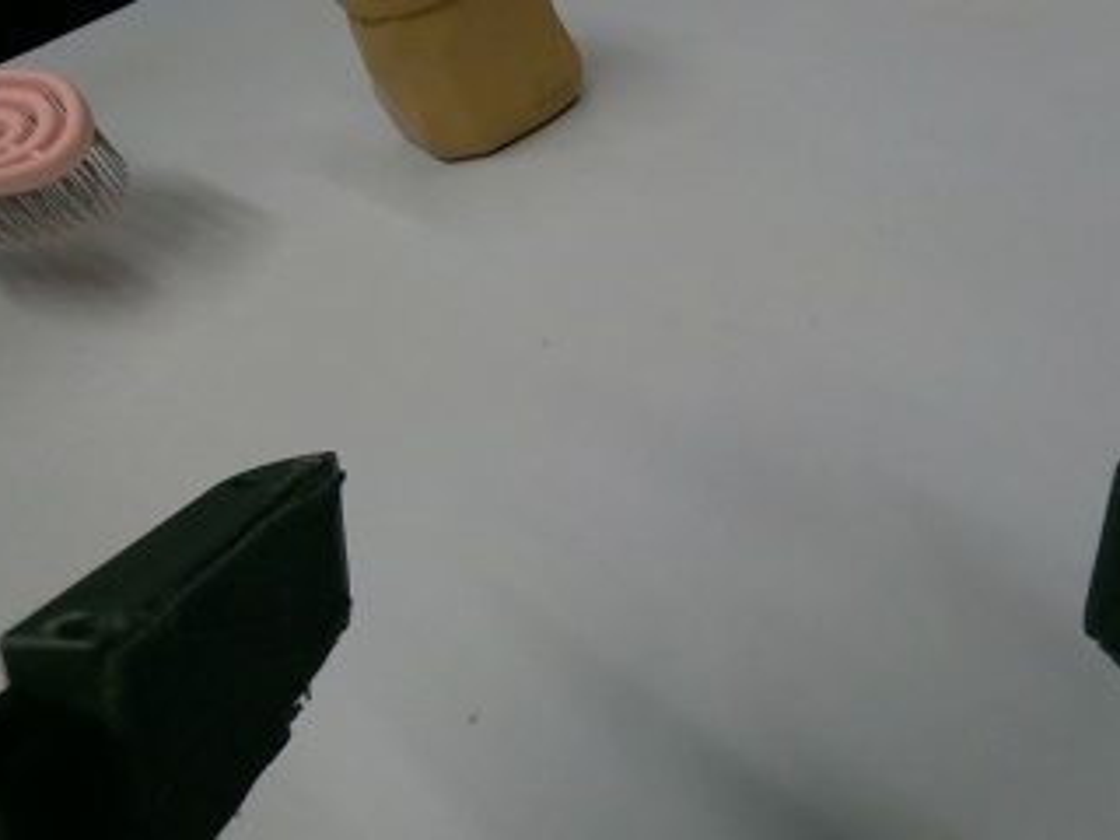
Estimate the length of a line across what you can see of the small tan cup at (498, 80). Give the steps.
Actual size ≈ 8.1 cm
Edge pixels: (372, 80), (579, 80)
Apparent size = 579 - 372 = 207 px
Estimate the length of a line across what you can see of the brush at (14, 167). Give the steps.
Actual size ≈ 6.5 cm
Edge pixels: (14, 71), (14, 243)
Apparent size = 243 - 71 = 172 px
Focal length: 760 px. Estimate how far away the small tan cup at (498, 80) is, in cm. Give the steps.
Depth = focal length * actual size / apparent size = 760 * 8.1 / 207 = 29.7 cm
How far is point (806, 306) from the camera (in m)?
0.22
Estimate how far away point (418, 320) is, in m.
0.25
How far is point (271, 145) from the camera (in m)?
0.35
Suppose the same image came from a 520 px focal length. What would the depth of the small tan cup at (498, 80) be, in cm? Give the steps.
Depth = focal length * actual size / apparent size = 520 * 8.1 / 207 = 20.3 cm
